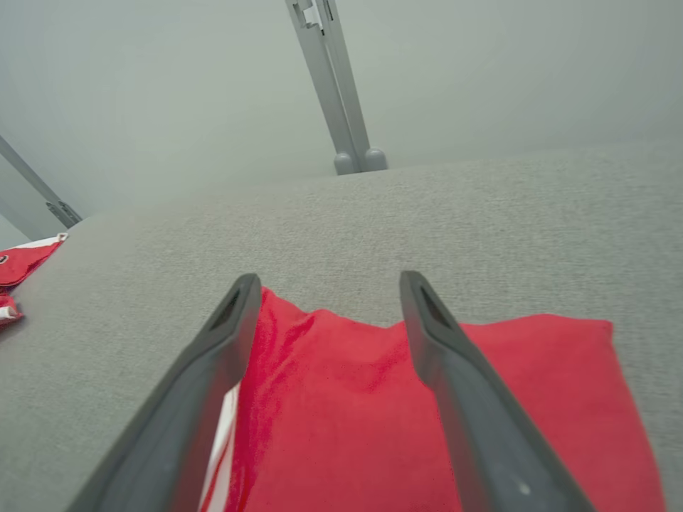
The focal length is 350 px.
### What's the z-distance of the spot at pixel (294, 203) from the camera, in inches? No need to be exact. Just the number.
15

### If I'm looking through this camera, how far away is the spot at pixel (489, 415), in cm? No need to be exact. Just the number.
7

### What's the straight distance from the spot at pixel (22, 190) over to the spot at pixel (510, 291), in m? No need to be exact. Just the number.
1.41

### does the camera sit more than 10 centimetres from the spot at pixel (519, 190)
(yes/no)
Yes.

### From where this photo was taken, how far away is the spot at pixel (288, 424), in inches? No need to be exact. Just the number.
7

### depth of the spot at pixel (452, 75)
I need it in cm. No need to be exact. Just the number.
56

